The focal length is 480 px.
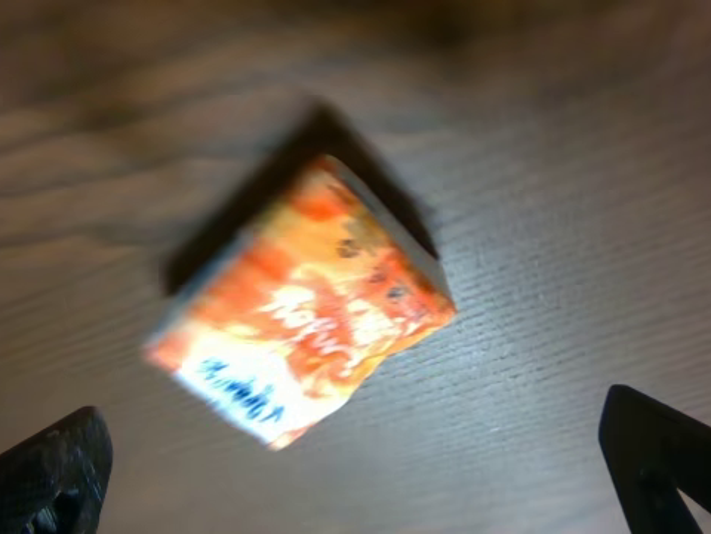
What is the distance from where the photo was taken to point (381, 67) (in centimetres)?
12.5

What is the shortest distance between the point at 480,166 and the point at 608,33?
0.04 meters

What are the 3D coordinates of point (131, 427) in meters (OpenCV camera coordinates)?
(-0.086, 0.061, 0.181)

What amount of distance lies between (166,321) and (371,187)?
6.8 cm

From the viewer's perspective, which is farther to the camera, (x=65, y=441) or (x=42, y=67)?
(x=42, y=67)

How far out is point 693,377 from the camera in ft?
0.58

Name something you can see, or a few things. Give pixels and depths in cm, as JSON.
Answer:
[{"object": "orange box", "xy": [304, 303], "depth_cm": 12.1}]

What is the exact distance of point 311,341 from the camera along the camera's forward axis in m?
0.13

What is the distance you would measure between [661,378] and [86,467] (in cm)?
18.4

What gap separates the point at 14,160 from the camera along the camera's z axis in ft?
0.43

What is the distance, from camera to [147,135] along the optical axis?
0.428ft

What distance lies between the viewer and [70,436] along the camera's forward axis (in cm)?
8.1

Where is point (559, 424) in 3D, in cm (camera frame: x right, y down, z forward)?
(7.8, 6.0, 18.6)

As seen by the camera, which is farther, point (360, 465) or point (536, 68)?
point (360, 465)

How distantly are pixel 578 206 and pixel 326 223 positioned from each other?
80 mm

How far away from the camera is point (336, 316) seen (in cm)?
12.3

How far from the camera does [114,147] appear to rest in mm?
132

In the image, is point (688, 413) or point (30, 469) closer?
point (30, 469)
